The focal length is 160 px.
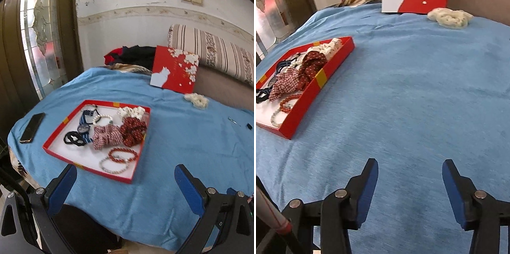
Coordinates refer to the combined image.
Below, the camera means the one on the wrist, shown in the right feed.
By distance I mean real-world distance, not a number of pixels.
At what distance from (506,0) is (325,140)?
2.191ft

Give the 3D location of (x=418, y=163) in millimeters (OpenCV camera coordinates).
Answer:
(37, 39, 165)

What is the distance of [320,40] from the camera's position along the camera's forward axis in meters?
0.445

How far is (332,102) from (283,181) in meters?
0.147

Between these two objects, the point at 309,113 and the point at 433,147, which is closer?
the point at 433,147

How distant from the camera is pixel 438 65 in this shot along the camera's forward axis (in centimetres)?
25.4

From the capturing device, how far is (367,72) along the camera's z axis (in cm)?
28.0

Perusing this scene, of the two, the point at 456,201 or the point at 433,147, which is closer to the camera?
the point at 456,201

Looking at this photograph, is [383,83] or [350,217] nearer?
[350,217]

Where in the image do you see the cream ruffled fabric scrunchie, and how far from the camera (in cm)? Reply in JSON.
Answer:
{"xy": [450, 17], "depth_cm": 32.8}

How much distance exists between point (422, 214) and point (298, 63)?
1.402ft

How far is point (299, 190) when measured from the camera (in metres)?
0.181

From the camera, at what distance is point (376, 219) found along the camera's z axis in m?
0.143

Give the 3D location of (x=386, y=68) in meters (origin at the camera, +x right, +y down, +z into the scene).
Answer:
(0.004, -0.103, 0.275)

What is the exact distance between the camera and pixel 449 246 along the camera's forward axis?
4.33 inches

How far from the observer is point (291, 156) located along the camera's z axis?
208 mm

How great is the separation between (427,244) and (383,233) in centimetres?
4.4

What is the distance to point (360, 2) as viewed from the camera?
585 millimetres
